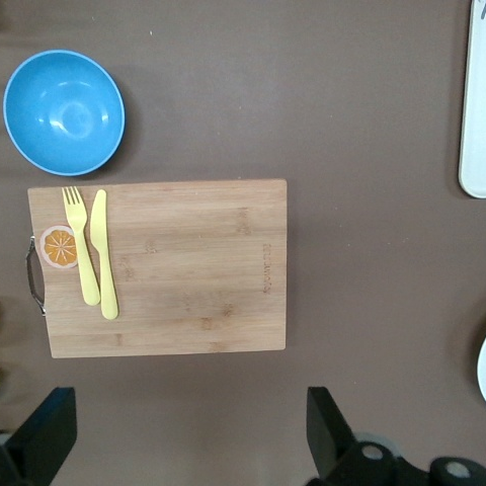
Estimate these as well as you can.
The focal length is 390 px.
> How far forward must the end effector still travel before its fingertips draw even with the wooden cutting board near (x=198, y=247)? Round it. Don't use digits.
thirty-six centimetres
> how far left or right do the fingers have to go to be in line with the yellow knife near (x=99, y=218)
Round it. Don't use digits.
left by fourteen centimetres
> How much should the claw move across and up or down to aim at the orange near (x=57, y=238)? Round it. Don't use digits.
left by twenty centimetres / up by four centimetres
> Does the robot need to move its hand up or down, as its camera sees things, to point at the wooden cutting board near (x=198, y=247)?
up
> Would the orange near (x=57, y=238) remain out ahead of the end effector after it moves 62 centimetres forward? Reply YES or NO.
NO
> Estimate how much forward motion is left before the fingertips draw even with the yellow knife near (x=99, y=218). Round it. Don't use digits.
thirty-four centimetres
